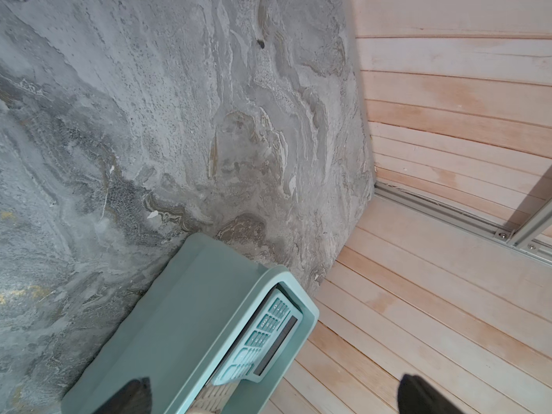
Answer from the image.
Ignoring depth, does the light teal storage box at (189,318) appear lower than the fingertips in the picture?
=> no
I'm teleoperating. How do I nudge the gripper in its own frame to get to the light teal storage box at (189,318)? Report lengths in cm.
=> left: 8, down: 10 and forward: 14
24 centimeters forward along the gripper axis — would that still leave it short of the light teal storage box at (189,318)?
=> no
